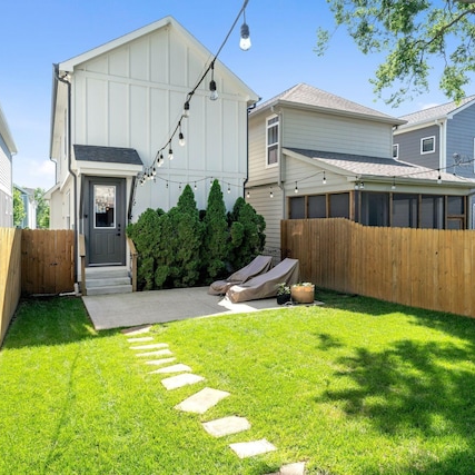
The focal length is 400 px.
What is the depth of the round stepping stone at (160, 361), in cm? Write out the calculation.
Endpoints: (145, 363), (175, 359)
True size ≈ 38.2 cm
Size in the image = √((175 - 145)² + (363 - 359)²) = 30 px
Depth = focal length · true size / size in the image = 400 · 38.2 / 30 = 509.3 cm
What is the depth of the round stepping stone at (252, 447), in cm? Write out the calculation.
Endpoints: (232, 451), (274, 445)
True size ≈ 31.1 cm
Size in the image = √((274 - 232)² + (451 - 445)²) = 42 px
Depth = focal length · true size / size in the image = 400 · 31.1 / 42 = 296.2 cm
